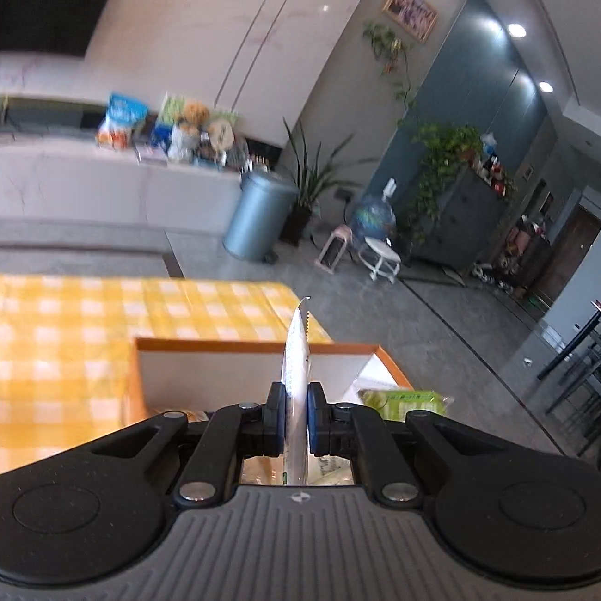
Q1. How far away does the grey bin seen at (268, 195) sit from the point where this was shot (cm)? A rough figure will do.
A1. 143 cm

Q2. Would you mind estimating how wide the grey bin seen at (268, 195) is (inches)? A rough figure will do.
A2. 9 in

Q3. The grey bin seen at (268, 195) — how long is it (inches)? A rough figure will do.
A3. 17 in

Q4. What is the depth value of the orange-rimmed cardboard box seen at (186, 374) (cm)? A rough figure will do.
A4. 30 cm

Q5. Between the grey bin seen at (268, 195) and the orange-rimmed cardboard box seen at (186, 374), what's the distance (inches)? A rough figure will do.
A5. 50 in

